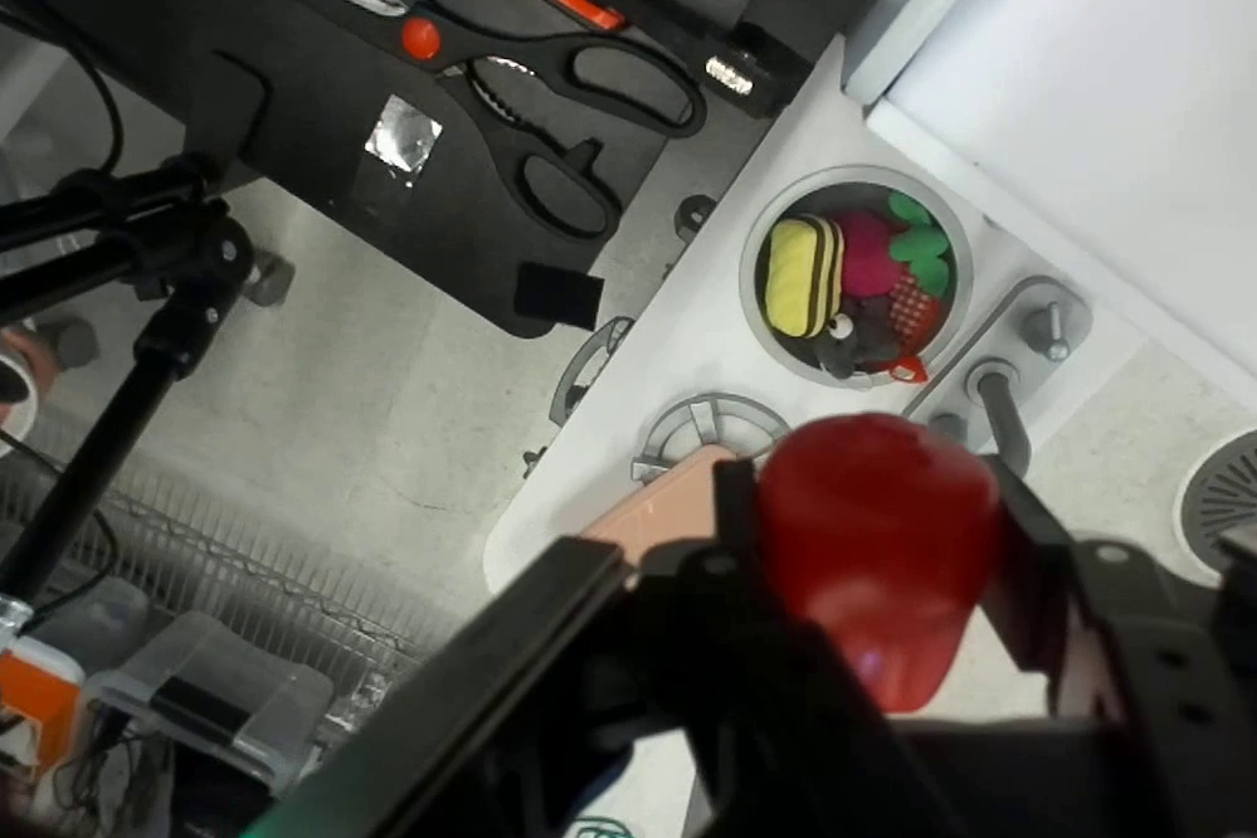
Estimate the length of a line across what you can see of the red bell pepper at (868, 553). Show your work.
Real size ~ 3.8 cm
Edge pixels: (754, 499), (976, 604)
Size in the image = sqrt((976 - 754)**2 + (604 - 499)**2) = 246 px
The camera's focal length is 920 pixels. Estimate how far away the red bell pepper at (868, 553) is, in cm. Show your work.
Depth = focal length * real size / size in the image = 920 * 3.8 / 246 = 14.2 cm
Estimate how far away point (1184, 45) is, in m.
0.24
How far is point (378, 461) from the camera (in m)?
1.34
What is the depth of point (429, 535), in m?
1.39
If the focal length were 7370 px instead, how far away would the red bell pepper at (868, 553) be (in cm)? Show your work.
Depth = focal length * real size / size in the image = 7370 * 3.8 / 246 = 113.8 cm
